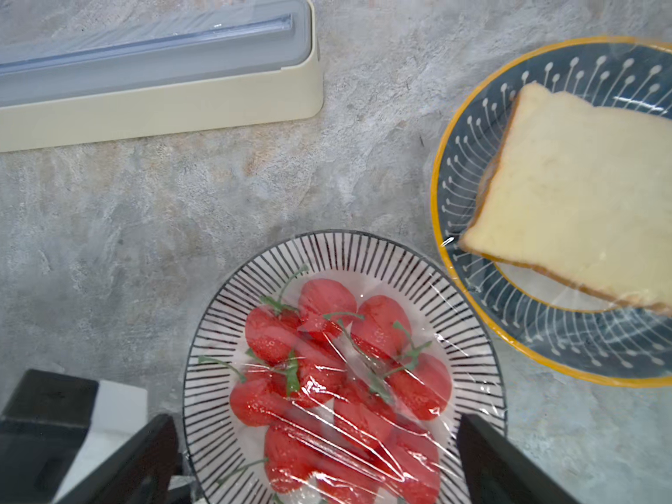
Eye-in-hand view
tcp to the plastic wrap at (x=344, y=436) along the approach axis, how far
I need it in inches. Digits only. 2
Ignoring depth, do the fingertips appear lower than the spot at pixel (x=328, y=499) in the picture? no
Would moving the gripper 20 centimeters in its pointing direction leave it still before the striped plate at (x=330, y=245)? no
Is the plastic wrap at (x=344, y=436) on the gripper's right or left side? right
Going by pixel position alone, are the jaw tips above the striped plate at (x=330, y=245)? no
